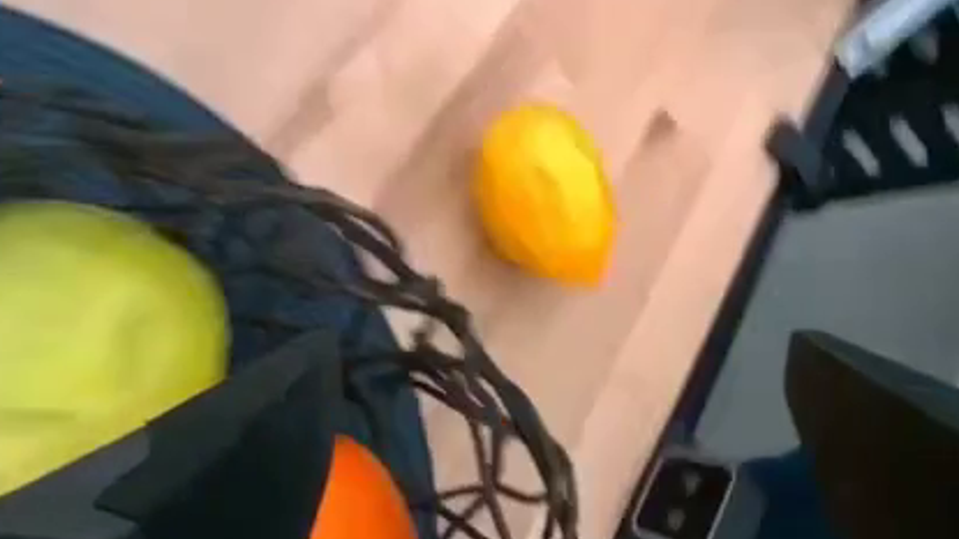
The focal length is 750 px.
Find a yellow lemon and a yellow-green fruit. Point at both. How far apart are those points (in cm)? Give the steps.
Yellow lemon: pixel (541, 188), depth: about 29.3 cm
Yellow-green fruit: pixel (58, 313), depth: about 15.4 cm
Gap in the image plane: about 11.5 cm
Depth gap = 29.3 - 15.4 = 13.9 cm
Straight-line distance = sqrt(gap in the image plane^2 + depth gap^2) = sqrt(11.5^2 + 13.9^2) = 18.0 cm
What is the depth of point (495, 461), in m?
0.218
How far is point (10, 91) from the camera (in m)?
0.145
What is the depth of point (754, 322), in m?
0.414
